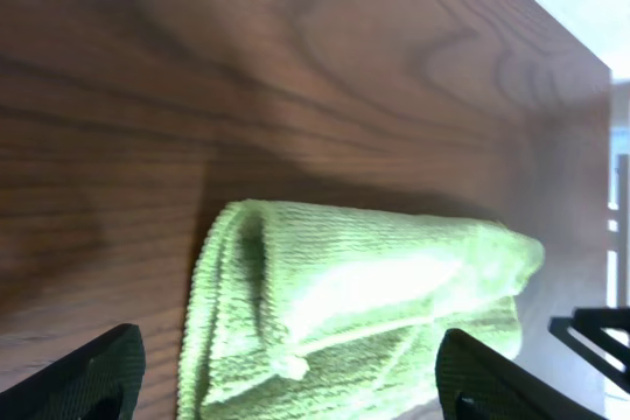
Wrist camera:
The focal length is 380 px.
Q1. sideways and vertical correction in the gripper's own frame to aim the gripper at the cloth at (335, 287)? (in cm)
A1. right by 2.0 centimeters, down by 2.2 centimeters

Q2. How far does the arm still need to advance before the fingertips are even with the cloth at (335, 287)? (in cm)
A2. 5.2 centimeters

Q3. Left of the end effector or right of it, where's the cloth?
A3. right

